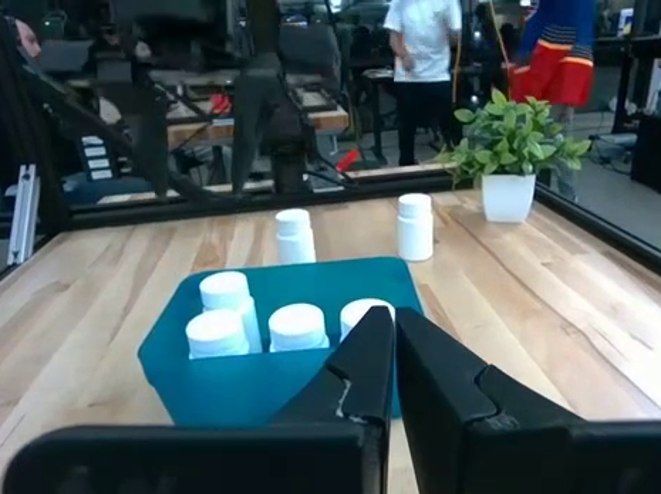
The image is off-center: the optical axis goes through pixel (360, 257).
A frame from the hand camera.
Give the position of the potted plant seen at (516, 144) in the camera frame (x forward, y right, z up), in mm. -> (569, 198, 136)
